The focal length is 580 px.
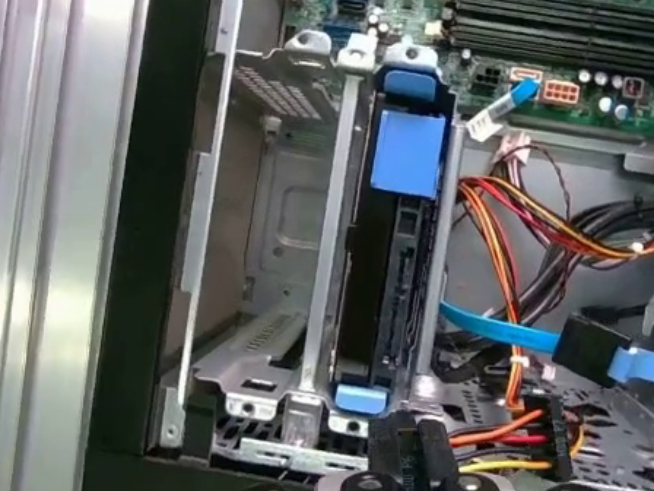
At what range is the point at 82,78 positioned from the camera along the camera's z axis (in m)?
0.367

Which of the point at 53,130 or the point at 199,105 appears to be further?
the point at 53,130

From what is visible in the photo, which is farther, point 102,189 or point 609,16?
point 102,189

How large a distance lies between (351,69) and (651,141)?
22.3 cm

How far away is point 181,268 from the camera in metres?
0.190

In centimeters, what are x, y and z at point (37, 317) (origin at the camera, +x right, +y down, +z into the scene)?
(-18.1, 4.5, 38.0)

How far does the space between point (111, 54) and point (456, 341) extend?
0.270m

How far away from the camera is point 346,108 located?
0.637ft

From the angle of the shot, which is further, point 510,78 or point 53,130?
point 53,130

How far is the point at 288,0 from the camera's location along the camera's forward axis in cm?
33.1

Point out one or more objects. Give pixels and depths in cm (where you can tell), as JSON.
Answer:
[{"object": "coloured power wires", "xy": [491, 436]}, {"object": "disk", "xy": [399, 259], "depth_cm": 19.6}]

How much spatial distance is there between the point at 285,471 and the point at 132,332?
65 millimetres

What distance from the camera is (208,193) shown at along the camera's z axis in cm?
18.8

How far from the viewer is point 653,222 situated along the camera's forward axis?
282 mm

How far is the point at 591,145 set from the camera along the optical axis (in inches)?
12.77

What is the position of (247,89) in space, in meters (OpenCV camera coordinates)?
(-0.037, -0.073, 0.270)

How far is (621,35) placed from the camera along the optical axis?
304 millimetres

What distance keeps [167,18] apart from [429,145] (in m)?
0.092
